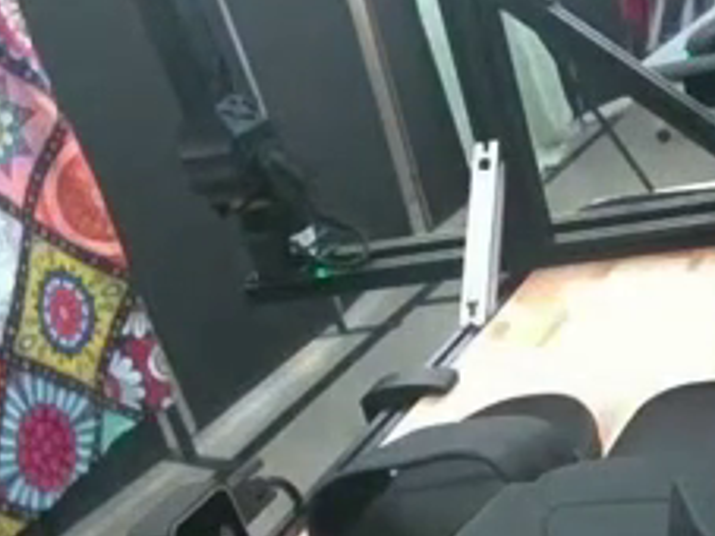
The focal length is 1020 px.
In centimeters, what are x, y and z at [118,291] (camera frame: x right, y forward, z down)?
(-58.2, 266.9, 6.5)

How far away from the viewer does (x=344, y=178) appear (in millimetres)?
3571

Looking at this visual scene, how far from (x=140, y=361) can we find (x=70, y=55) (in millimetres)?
765

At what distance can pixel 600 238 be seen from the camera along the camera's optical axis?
2.538 ft

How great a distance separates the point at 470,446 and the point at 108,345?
2.326 meters

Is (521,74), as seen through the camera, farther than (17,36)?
No

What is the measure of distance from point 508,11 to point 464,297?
8.23 inches

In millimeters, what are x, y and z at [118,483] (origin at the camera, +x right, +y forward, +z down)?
(-576, 2596, 534)

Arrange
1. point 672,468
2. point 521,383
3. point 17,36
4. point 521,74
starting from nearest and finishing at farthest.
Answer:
point 672,468 → point 521,383 → point 521,74 → point 17,36

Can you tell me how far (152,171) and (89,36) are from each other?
36.8 centimetres

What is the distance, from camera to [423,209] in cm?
367.8

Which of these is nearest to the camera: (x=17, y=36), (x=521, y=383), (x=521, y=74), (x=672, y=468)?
(x=672, y=468)

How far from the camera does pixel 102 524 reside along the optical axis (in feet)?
8.682

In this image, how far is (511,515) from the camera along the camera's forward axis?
0.092m

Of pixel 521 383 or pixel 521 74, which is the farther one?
pixel 521 74

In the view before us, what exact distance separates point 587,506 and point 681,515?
252 millimetres

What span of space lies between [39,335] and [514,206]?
187.8 cm

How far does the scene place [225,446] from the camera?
9.952 feet

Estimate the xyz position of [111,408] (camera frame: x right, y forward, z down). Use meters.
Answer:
(-0.590, 2.607, 0.348)

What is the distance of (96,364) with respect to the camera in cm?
258.7

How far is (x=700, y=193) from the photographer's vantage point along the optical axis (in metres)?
0.792

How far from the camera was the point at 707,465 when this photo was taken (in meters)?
0.365
